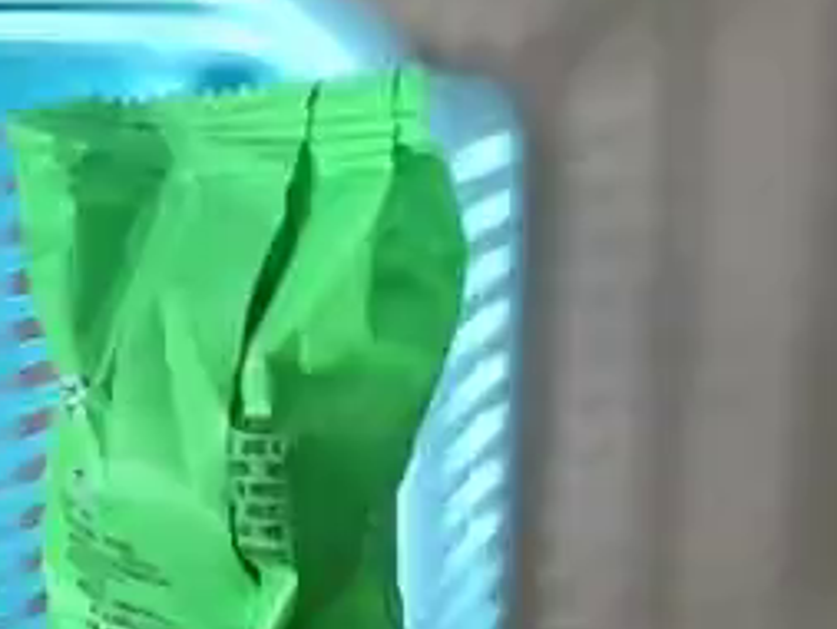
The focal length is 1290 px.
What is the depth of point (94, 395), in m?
0.150
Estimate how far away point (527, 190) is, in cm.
45.9
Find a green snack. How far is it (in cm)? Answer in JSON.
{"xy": [246, 259], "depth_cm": 14.4}
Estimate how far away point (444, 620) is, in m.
0.400
